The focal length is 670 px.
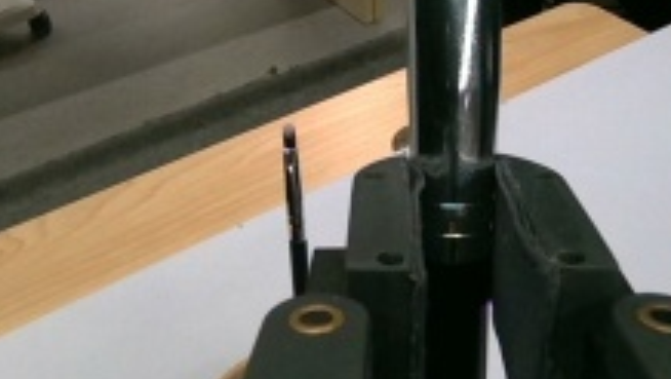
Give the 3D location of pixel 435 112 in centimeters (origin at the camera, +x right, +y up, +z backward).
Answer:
(1.3, 1.0, -8.4)

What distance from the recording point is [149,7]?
6.078 ft

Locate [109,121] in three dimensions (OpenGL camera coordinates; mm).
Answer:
(-491, 149, -1489)

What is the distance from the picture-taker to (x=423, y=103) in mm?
85

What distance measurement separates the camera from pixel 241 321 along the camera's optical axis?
331 mm

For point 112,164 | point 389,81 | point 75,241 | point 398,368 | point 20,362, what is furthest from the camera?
point 112,164

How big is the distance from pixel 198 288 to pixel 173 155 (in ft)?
3.58

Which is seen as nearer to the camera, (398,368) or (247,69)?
(398,368)

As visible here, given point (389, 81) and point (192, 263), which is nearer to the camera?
point (192, 263)

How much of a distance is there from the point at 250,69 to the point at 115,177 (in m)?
0.44

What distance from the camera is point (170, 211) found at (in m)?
0.42

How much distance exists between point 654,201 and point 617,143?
0.06 meters

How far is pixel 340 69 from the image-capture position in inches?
63.19

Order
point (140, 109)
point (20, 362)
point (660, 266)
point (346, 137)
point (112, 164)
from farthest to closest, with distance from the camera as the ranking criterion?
point (140, 109) → point (112, 164) → point (346, 137) → point (660, 266) → point (20, 362)

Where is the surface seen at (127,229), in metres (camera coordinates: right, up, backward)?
(-0.123, -0.024, -0.408)

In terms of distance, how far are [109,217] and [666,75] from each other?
0.40m

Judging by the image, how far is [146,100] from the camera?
5.055 ft

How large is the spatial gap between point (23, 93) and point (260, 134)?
1.31 m

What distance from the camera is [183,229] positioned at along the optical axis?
405 millimetres

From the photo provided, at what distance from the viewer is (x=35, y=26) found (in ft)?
5.65

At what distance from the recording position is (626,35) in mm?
549

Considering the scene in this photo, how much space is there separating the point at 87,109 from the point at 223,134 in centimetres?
32.8

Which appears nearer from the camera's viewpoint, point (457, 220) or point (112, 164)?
point (457, 220)
